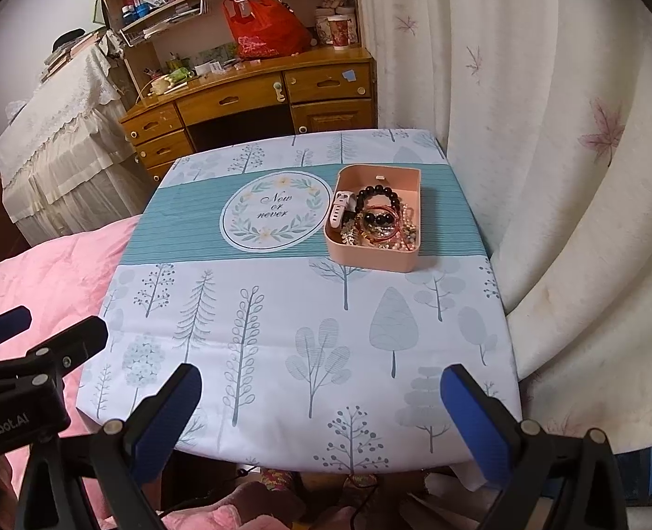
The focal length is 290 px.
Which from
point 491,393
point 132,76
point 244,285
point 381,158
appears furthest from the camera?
point 132,76

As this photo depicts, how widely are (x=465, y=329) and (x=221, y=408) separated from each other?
317 millimetres

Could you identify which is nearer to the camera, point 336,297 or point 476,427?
point 476,427

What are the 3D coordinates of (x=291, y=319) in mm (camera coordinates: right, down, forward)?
(-44, 70, 359)

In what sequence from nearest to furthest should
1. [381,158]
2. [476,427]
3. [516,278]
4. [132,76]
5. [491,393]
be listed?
[476,427] → [491,393] → [516,278] → [381,158] → [132,76]

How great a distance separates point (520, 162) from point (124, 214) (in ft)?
5.827

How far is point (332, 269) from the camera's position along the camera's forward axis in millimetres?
397

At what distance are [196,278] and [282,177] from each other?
0.842ft

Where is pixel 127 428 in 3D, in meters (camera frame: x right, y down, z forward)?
(-0.061, 0.049, 0.061)

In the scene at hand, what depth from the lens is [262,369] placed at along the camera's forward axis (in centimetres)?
32.3

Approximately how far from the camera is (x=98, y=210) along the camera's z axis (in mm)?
1297

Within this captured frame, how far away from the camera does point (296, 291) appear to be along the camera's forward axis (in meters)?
0.383

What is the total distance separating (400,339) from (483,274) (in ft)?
0.524

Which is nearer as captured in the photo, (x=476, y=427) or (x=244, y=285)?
(x=476, y=427)

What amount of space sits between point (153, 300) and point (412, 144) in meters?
0.596

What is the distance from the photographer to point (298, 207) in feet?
1.577

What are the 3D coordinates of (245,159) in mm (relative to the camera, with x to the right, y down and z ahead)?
(-182, -243, 605)

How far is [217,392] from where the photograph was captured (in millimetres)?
310

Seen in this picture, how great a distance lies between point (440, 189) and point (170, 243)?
507 mm

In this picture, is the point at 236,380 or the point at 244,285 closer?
the point at 236,380

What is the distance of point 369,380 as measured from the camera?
302 mm

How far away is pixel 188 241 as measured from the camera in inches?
18.67

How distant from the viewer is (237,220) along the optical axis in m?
0.483
